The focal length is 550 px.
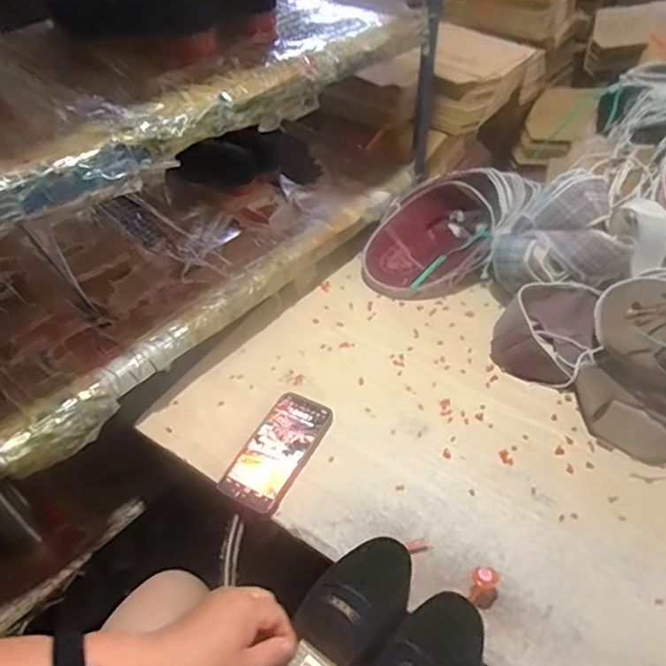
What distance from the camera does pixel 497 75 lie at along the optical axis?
1.09m

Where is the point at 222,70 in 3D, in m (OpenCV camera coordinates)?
(-0.134, -0.318, 0.671)

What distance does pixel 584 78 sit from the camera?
156.3 centimetres

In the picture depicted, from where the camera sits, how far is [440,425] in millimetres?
737

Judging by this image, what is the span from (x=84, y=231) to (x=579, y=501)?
32.94 inches

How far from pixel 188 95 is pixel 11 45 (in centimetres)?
35.3

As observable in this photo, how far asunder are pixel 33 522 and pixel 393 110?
96.2cm

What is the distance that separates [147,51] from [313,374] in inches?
18.98

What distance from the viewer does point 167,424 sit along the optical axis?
0.76 metres

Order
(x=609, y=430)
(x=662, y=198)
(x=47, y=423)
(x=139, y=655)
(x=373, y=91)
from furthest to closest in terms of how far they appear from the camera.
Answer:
(x=373, y=91) > (x=662, y=198) > (x=609, y=430) > (x=47, y=423) > (x=139, y=655)

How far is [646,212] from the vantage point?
87.6 cm

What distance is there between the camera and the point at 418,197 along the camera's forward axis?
99.5 cm

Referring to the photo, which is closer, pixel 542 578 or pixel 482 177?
pixel 542 578

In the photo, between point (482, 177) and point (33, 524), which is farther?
point (482, 177)

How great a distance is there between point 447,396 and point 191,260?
43.2 cm

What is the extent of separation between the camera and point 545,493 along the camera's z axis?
0.67 metres

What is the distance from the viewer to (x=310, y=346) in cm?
84.3

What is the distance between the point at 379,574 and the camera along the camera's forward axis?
576 mm

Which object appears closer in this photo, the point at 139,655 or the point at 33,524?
the point at 139,655

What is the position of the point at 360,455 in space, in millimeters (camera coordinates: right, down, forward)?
(36, 156, 711)

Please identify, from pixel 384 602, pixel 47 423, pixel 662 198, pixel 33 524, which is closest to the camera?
pixel 384 602

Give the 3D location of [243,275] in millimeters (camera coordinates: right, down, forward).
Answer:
(-133, -85, 821)

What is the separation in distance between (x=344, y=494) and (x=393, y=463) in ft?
0.24
